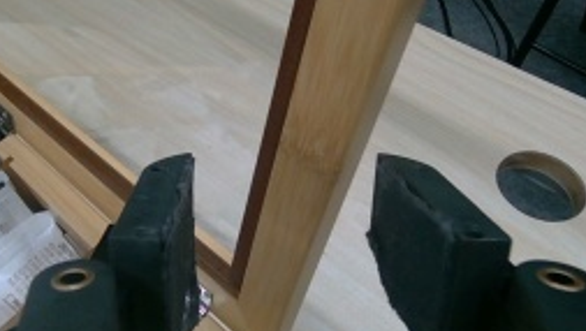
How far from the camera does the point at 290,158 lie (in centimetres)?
13.0

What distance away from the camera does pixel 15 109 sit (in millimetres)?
225

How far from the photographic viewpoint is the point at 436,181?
0.295 feet

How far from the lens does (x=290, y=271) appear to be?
150 mm

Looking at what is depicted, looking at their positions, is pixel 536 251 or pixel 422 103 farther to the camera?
pixel 422 103

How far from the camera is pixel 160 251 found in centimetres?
7.0

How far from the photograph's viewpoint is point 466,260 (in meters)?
0.073

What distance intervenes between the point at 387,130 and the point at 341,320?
0.131 meters

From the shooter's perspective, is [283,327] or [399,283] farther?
[283,327]

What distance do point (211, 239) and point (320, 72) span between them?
0.303 feet

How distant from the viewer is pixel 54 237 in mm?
217

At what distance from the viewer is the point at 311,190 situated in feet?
0.429

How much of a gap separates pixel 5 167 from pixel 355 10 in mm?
196

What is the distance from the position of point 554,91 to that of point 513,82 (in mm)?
27

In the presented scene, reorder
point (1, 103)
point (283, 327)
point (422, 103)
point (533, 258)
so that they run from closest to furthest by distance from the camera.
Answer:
point (283, 327), point (1, 103), point (533, 258), point (422, 103)

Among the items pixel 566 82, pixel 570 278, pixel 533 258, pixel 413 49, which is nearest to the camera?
pixel 570 278

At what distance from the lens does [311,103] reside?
118mm

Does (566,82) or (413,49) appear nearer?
(413,49)

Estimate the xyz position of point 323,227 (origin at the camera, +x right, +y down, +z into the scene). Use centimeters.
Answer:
(0.8, 1.7, 13.9)

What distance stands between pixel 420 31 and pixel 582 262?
197 millimetres

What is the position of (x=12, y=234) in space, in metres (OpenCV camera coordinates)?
(-0.127, 0.032, 0.217)

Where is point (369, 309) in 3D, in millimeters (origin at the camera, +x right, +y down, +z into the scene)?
(39, 74, 267)
